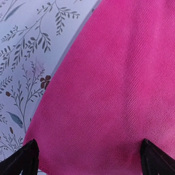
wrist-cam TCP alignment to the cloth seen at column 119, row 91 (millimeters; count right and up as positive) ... (23, 43)
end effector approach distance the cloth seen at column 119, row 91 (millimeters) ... 21
